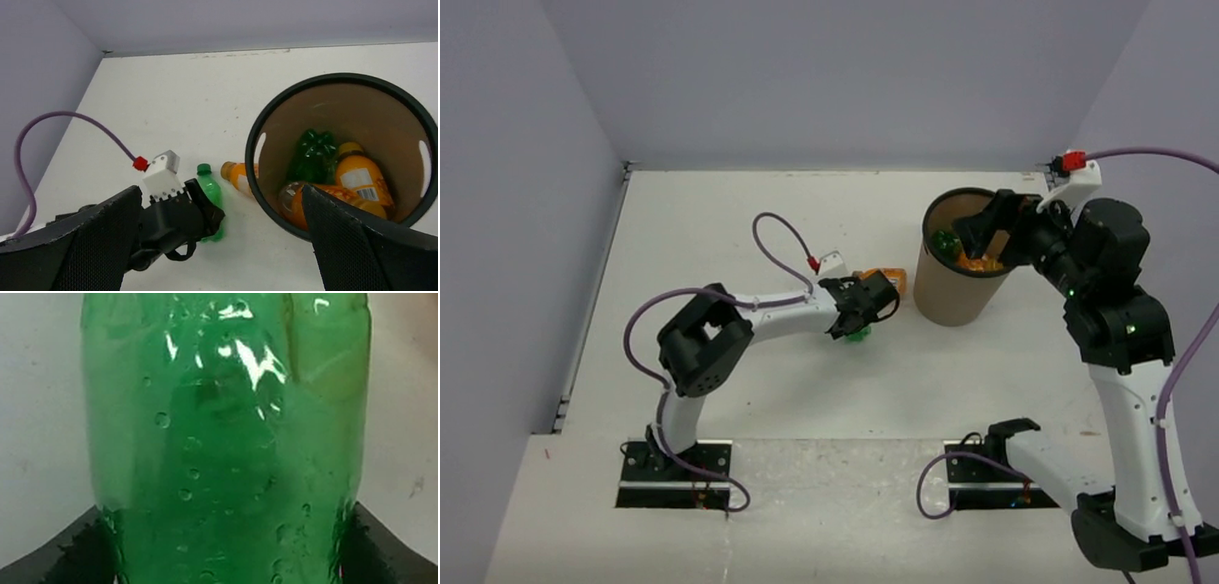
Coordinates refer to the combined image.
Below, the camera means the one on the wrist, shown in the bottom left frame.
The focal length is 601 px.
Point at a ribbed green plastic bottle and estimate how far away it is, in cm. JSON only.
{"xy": [226, 428], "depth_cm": 10.5}
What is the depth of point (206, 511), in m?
0.110
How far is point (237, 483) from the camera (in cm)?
10.9
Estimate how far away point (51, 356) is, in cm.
14.5
